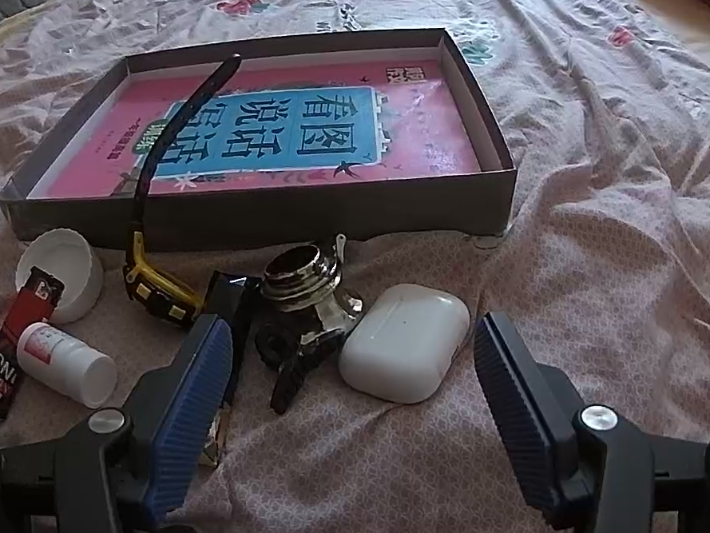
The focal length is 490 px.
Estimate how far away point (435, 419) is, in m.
0.174
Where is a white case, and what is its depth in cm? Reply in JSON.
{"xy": [398, 355], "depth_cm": 18.7}
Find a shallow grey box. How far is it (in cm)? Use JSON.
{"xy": [473, 204], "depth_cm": 24.4}
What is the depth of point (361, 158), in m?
0.309
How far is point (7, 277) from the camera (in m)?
0.234
